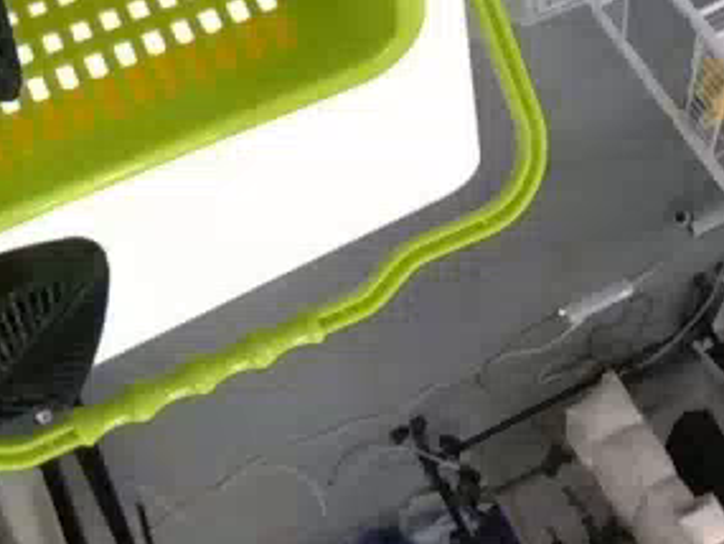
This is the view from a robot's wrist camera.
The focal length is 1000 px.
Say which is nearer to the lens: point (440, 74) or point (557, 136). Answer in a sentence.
Point (440, 74) is closer.

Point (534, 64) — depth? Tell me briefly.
Looks like 6.9 feet.

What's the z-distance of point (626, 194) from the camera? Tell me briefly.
8.9 feet.

